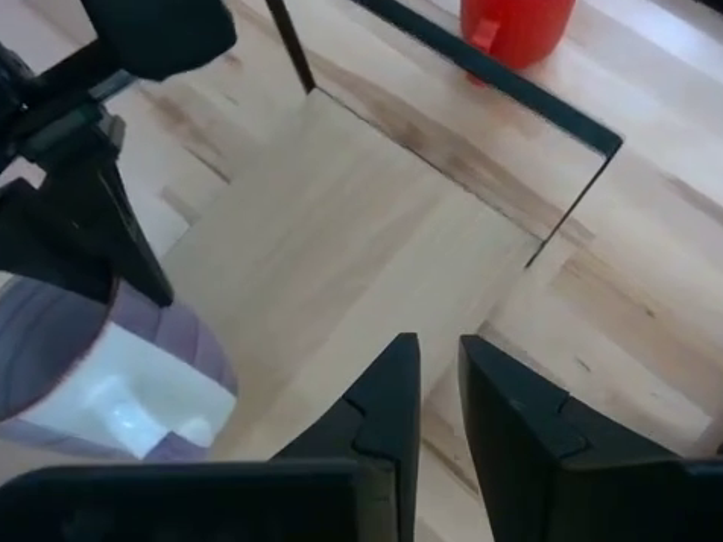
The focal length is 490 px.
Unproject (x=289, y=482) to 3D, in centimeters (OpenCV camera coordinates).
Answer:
(-0.5, 1.5, 3.5)

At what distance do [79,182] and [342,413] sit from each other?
15.9 cm

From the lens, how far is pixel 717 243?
33.5 cm

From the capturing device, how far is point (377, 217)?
1.096 feet

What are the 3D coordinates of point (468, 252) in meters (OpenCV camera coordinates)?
(0.070, -0.012, 0.318)

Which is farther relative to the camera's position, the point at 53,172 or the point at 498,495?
the point at 53,172

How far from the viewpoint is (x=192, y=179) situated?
41.4cm

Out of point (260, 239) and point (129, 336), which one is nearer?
point (129, 336)

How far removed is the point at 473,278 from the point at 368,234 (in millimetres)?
75

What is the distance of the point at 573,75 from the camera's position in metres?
0.38

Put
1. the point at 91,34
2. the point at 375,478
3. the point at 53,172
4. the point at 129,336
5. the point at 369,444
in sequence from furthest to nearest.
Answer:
the point at 91,34
the point at 129,336
the point at 53,172
the point at 369,444
the point at 375,478

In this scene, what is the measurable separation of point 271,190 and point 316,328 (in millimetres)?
103

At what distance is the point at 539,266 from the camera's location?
35.2cm

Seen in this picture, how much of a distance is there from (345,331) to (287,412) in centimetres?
6.1

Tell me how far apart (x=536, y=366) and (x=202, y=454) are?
0.22 metres

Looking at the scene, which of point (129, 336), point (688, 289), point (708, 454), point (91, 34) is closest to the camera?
point (129, 336)

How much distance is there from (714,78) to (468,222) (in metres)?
0.24

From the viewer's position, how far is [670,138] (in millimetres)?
359

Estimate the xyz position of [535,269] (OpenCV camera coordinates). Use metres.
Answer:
(0.127, -0.001, 0.352)

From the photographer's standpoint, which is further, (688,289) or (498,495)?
(688,289)

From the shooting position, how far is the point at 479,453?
9.1 centimetres

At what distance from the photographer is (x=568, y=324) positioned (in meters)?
0.34

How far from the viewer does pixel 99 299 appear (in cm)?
21.8
